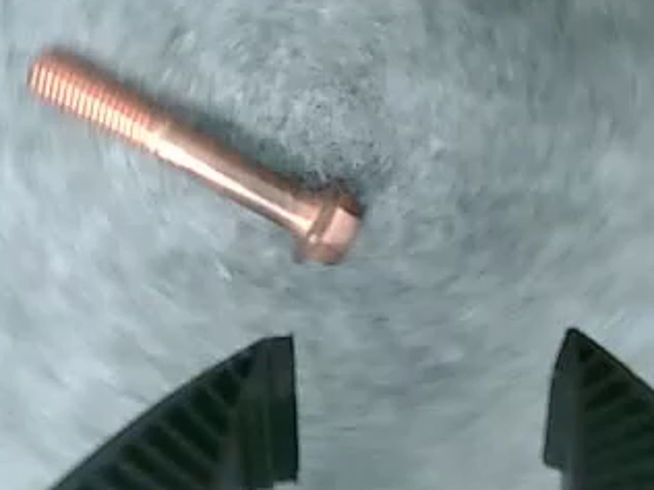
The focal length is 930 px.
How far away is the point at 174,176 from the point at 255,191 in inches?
0.72

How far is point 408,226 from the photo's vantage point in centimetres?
21.5

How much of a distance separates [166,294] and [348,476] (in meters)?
0.067

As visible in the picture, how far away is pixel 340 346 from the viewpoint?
0.739 ft

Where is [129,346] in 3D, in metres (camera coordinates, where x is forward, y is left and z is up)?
(0.223, 0.047, -0.024)

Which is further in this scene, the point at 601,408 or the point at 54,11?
the point at 54,11

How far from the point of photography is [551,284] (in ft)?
0.729

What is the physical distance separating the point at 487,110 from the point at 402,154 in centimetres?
2.1

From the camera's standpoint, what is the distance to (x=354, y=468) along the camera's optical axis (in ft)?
0.780

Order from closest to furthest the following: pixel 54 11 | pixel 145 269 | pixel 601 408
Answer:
pixel 601 408 → pixel 54 11 → pixel 145 269

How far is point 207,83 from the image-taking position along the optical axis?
0.658ft

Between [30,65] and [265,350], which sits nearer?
[265,350]

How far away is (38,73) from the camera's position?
19.8cm

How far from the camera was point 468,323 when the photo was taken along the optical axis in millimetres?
225

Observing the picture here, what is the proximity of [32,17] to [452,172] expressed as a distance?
0.096 metres

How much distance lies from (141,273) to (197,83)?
1.84 inches

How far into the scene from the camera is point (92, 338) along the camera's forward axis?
222 millimetres

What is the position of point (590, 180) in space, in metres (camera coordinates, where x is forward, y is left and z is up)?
(0.213, -0.061, 0.015)

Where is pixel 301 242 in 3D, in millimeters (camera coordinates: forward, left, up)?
(212, 6, 0)

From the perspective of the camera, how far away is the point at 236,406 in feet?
0.384

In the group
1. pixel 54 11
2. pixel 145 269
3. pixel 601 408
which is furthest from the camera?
pixel 145 269

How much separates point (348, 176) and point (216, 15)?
46 mm

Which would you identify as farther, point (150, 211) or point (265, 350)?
point (150, 211)
